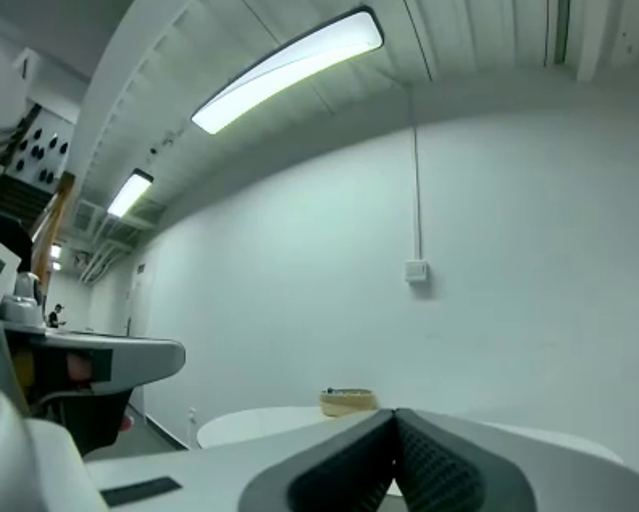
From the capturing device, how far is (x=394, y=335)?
944 mm

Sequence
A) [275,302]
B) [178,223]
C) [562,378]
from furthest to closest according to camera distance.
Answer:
[178,223] → [275,302] → [562,378]

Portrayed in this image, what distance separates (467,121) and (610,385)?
1.384m

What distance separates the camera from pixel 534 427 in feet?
1.642

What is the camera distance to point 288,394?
1.177 meters

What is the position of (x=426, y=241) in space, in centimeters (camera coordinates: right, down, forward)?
(45.8, -7.1, 98.7)

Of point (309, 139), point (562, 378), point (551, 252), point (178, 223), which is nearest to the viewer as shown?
point (562, 378)

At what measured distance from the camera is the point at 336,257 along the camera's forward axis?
1.247 metres

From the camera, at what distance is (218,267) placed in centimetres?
188.7

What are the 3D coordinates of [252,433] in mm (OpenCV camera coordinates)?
(-243, 540, 673)

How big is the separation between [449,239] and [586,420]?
0.911 m

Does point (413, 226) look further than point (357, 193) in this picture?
No

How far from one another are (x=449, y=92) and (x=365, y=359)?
155.4 cm

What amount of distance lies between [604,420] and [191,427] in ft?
8.183

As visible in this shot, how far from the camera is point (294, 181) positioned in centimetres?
165.5

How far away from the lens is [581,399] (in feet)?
1.402

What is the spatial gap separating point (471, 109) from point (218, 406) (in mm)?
2383

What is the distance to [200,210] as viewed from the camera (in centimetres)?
239.7

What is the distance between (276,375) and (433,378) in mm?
833

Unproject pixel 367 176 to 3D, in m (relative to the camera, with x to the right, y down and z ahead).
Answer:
(0.244, -0.437, 1.304)

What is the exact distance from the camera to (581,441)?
0.289m

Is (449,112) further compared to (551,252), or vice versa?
(449,112)

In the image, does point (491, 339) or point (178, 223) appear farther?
point (178, 223)
